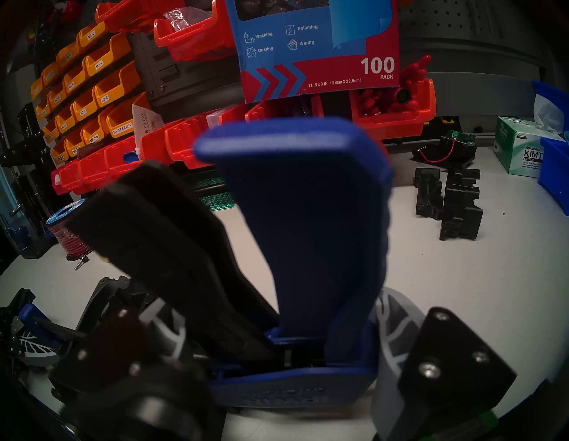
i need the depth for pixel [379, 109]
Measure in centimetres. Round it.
It's 25 centimetres away.
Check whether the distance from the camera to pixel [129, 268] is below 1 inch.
Nope
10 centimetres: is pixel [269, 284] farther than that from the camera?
Yep
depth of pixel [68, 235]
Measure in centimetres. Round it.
That's 34 centimetres.
